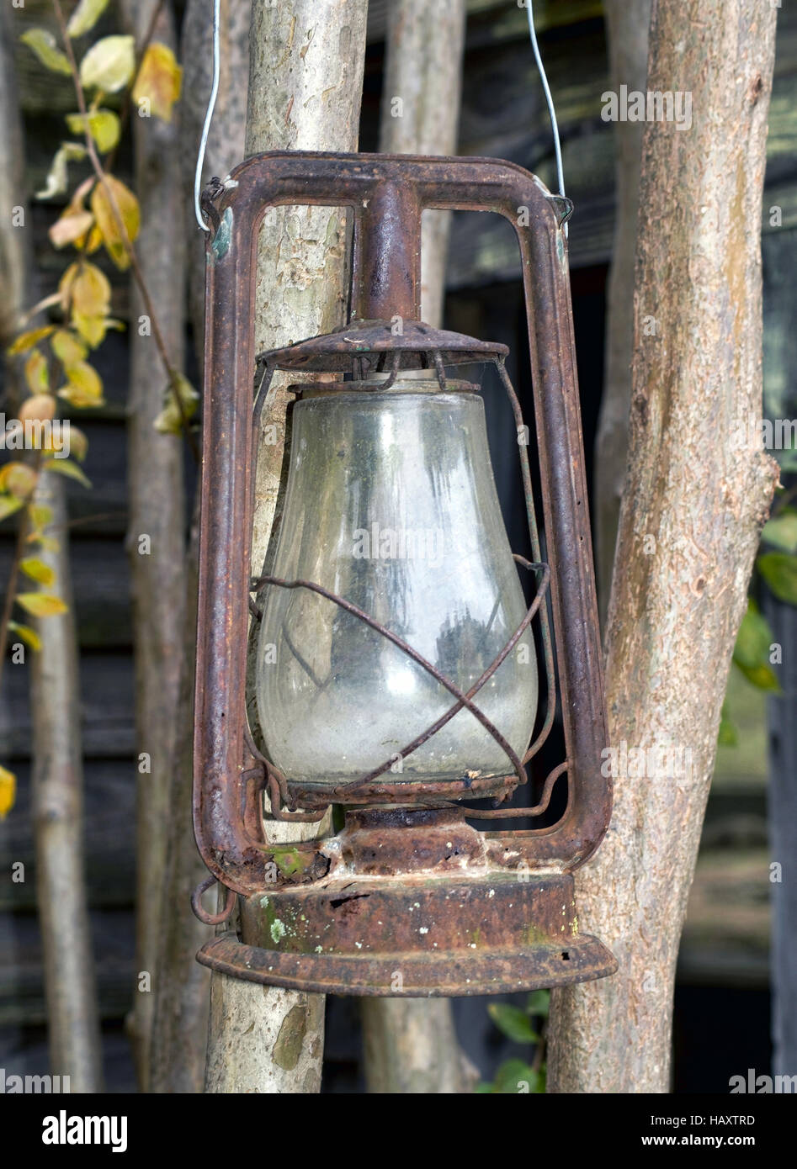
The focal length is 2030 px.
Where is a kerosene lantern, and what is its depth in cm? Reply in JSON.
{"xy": [392, 615], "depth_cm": 76.0}
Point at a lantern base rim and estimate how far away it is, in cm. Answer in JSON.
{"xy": [414, 970], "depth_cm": 72.6}
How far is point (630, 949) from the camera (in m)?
0.916
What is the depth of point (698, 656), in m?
0.907
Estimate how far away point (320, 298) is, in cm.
87.8
